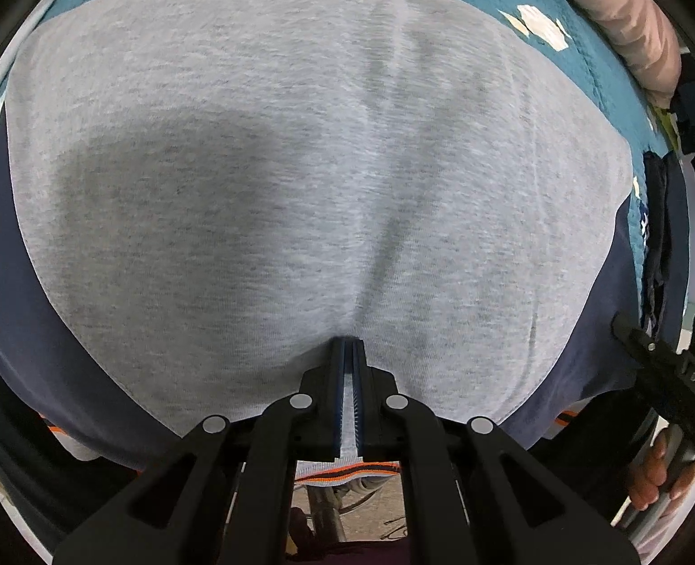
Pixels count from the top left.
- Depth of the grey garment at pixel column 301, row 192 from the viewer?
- roughly 10.7 centimetres
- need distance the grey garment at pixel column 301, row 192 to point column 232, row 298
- roughly 5.2 centimetres
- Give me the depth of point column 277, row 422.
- roughly 6.9 centimetres
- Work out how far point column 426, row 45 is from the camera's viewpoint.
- roughly 10.1 centimetres
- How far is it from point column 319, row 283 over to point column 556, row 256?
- roughly 15.4 centimetres
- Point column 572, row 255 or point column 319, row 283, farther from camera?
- point column 572, row 255
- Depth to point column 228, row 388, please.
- roughly 11.5 centimetres
